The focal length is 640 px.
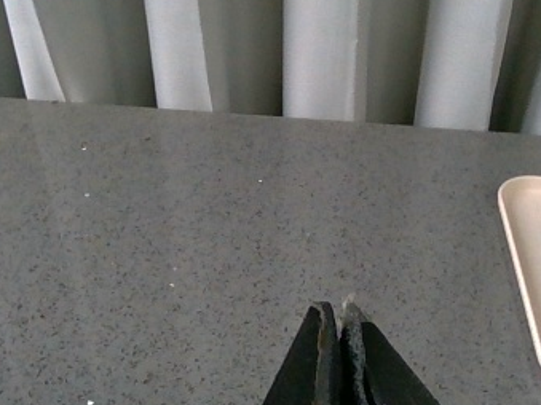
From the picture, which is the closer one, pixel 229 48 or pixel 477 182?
pixel 477 182

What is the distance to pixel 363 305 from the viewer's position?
417mm

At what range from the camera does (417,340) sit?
39.2 cm

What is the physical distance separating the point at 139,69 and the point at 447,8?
311mm

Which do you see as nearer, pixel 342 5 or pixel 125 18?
pixel 342 5

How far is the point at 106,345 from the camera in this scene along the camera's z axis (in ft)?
1.270

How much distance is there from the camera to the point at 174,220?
1.615 feet

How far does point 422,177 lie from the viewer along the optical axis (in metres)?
0.547

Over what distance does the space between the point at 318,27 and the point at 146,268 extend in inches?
10.51

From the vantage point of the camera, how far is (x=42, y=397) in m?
0.355

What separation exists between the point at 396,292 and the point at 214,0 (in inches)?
12.13

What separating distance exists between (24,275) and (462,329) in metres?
0.294

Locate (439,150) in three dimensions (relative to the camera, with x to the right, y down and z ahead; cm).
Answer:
(15.5, -4.8, 58.4)

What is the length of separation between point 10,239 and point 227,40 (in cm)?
26.9

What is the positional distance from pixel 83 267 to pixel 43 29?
0.850ft

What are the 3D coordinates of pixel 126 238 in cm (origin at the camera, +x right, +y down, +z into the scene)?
(-10.7, 2.7, 47.5)

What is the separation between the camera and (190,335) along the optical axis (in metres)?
0.395

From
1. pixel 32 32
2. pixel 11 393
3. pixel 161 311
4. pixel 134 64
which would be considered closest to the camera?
pixel 11 393

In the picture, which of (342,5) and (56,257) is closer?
(56,257)

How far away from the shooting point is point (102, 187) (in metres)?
0.530

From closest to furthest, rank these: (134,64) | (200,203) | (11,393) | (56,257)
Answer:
1. (11,393)
2. (56,257)
3. (200,203)
4. (134,64)

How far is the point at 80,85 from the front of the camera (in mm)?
643

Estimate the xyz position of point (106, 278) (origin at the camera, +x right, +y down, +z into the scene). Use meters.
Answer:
(-0.113, 0.052, 0.438)
